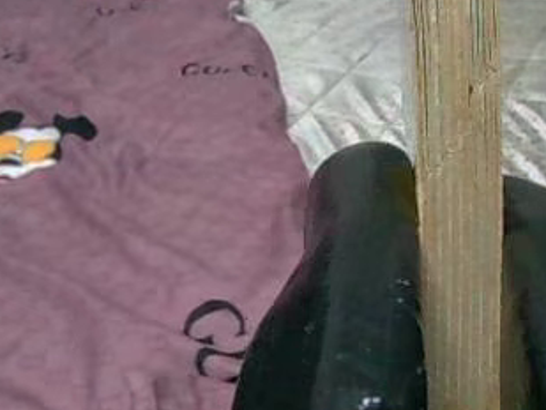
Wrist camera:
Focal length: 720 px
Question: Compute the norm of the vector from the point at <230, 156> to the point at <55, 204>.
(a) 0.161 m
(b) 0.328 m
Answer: (a)

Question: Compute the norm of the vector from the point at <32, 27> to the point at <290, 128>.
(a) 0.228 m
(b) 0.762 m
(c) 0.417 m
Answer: (c)

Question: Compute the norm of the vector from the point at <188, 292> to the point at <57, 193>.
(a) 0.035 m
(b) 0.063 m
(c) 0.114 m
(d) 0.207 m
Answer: (d)

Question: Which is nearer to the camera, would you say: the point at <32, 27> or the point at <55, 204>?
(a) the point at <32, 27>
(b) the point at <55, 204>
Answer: (b)

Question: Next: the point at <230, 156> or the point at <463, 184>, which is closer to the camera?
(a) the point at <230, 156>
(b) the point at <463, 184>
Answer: (b)

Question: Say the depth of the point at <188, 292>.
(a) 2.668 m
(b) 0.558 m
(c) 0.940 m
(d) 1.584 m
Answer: (b)

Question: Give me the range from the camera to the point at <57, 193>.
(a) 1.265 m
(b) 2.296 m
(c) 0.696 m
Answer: (c)

